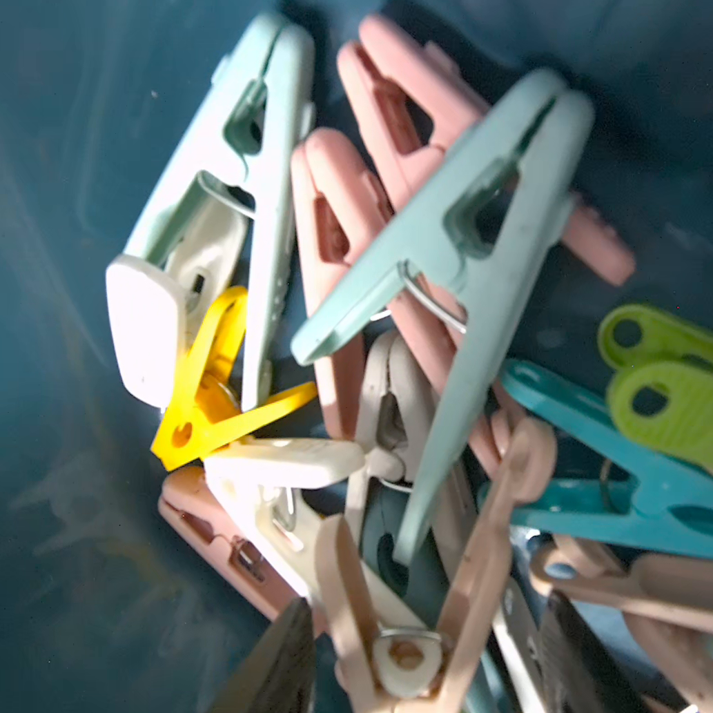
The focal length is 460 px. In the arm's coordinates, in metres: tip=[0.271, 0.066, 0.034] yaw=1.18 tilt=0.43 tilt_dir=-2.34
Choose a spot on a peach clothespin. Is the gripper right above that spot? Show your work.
Peach clothespin: at (406, 658)
Where the gripper would land: (425, 621)
Gap right in the picture ≈ -0.001 m
Gap up in the picture ≈ -0.001 m
Picture right, in the arm's axes = (cos(yaw), sin(yaw)) = (cos(1.18), sin(1.18)) = (0.381, 0.925)
Picture up, in the arm's axes = (-sin(yaw), cos(yaw)) = (-0.925, 0.381)
Move = gap right × picture right + gap up × picture up = -0.001 × (0.381, 0.925) + (-0.001) × (-0.925, 0.381) = (0.001, -0.001) m
Target = tip + move = (0.271, 0.066) + (0.001, -0.001) = (0.272, 0.065) m
Distance to move = √(0.001² + (-0.001)²) = 0.001 m
Lined up (within 0.02 m)? 0.001 < 0.02, so yes
